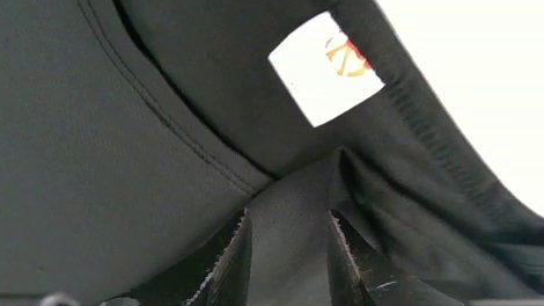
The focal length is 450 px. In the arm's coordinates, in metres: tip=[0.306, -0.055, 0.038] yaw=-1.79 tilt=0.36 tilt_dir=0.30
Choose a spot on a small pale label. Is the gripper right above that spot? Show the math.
Small pale label: pixel (320, 66)
Spot straight below the gripper: (298, 188)
Error right in the picture ≈ 0.006 m
Error up in the picture ≈ 0.045 m
Picture right, in the arm's axes = (cos(yaw), sin(yaw)) = (cos(-1.79), sin(-1.79)) = (-0.217, -0.976)
Picture up, in the arm's axes = (-sin(yaw), cos(yaw)) = (0.976, -0.217)
Move = error right × picture right + error up × picture up = 0.006 × (-0.217, -0.976) + 0.045 × (0.976, -0.217) = (0.043, -0.016) m
Target = tip + move = (0.306, -0.055) + (0.043, -0.016) = (0.349, -0.071) m
Distance to move = √(0.043² + (-0.016)²) = 0.046 m
Lined up (within 0.02 m)? 0.046 ≥ 0.02, so no
